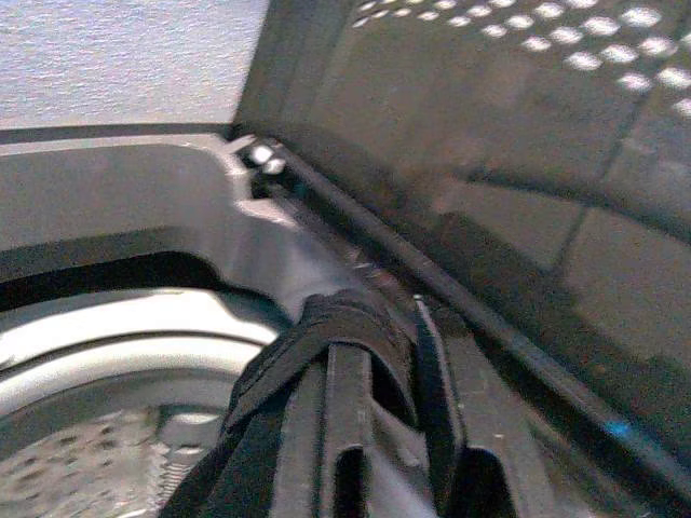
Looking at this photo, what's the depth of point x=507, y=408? 7.0 cm
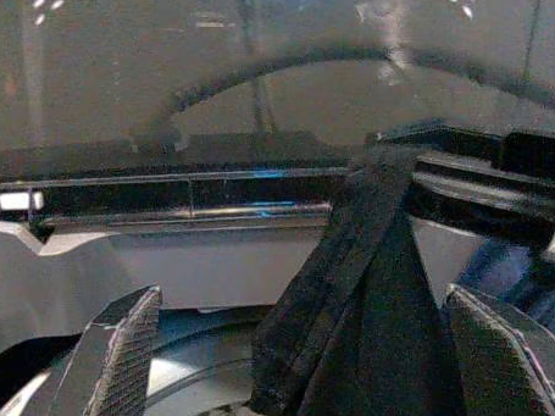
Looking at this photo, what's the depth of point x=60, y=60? 31.0 cm
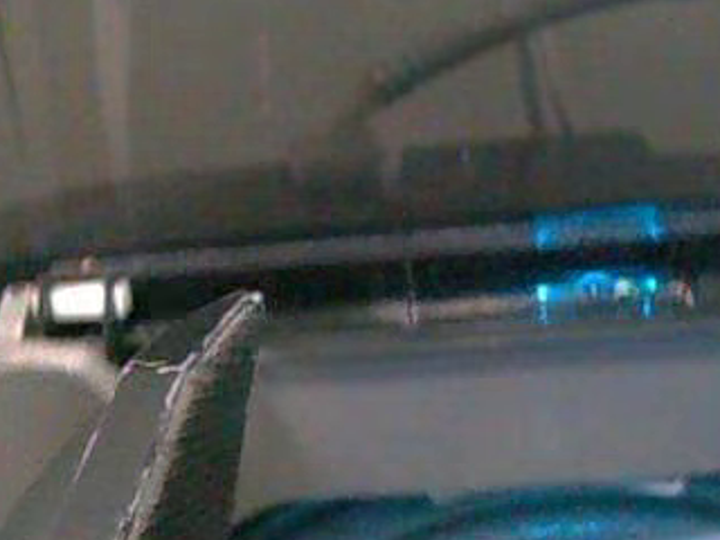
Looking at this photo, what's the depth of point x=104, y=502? 7.4 cm
